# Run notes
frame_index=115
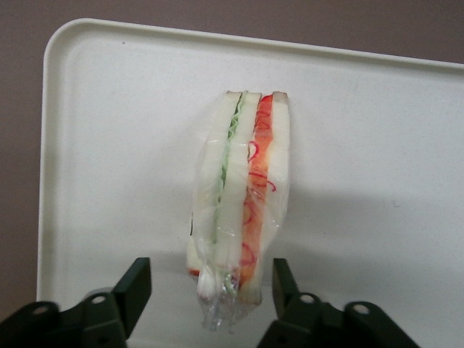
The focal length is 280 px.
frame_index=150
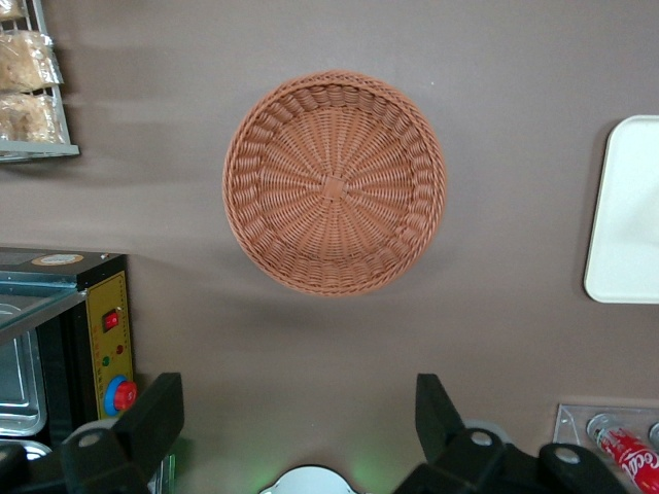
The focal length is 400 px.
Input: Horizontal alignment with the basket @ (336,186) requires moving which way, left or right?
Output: Right
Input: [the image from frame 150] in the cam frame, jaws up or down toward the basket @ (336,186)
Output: Up
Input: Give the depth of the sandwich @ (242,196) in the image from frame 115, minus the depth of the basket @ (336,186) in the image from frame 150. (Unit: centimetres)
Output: -42.1 centimetres
